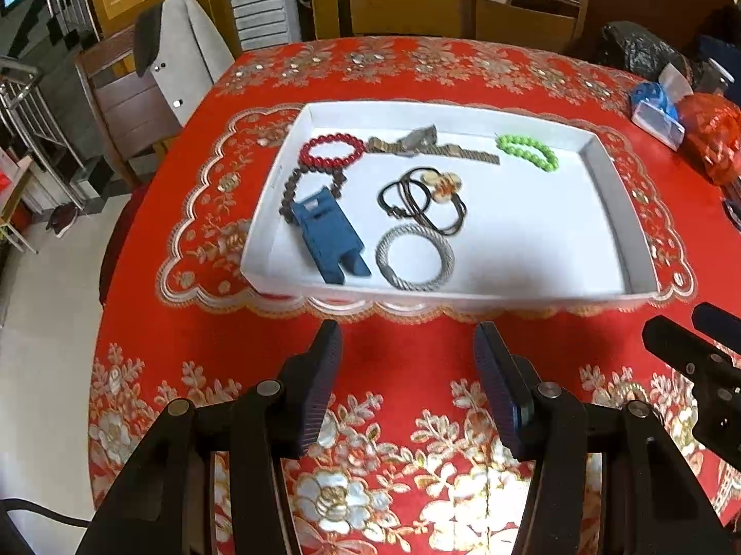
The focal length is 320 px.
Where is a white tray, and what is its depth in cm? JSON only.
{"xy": [540, 239], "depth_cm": 26.2}
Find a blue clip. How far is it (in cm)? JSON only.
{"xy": [332, 241], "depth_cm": 19.7}
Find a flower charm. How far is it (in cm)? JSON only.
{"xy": [446, 186], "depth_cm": 27.8}
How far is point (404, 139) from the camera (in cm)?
30.6
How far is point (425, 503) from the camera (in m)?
0.158
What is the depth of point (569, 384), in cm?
20.0
